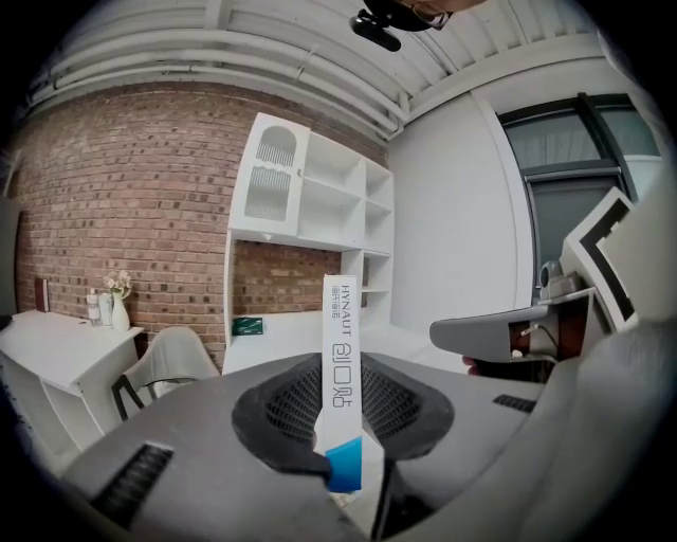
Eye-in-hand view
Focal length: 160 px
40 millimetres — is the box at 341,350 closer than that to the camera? no
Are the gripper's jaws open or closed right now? Closed around an object
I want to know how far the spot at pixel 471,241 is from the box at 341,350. 1288 millimetres
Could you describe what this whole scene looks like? It is a fisheye view of a room with a red brick wall, white shelving and a white desk with a chair beside it. In the foreground, dark gripper fingers hold a slim white package with a blue end. There is a dark-framed window on the right and a white ceiling with exposed pipes above.
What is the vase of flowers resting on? The vase of flowers is on the white desk by the brick wall.
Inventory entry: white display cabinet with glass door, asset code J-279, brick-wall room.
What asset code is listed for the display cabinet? J-279
